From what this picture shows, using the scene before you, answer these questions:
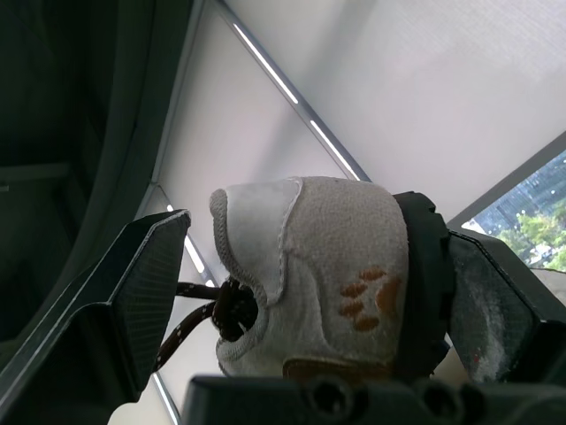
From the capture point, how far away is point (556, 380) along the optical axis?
0.206ft

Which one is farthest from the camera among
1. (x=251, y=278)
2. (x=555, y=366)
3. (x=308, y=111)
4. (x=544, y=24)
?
(x=308, y=111)

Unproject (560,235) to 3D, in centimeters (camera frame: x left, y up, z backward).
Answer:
(-64.3, -5.3, -78.8)

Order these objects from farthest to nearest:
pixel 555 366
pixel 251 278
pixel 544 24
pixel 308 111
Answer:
pixel 308 111, pixel 544 24, pixel 251 278, pixel 555 366

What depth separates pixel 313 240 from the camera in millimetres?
85

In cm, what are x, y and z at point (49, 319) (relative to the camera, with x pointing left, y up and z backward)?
(4.2, -1.9, -6.1)

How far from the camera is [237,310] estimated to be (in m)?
0.10

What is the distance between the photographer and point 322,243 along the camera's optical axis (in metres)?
0.09

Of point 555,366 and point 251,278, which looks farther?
point 251,278

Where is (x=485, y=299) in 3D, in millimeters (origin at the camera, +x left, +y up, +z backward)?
(-45, -19, -75)

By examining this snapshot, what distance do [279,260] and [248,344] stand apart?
26mm

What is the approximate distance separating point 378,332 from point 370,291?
0.033 ft

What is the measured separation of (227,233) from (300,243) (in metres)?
0.02

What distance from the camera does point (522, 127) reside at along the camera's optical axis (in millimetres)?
780

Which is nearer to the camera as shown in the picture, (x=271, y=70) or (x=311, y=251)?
(x=311, y=251)

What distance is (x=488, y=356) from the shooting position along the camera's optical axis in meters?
0.07

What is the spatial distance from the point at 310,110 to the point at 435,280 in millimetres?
1125

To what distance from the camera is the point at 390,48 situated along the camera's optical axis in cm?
92.7

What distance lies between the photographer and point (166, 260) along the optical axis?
0.09 m

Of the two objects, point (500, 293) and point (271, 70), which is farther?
point (271, 70)

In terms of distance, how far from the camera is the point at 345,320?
82mm

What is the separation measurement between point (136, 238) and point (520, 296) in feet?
0.27
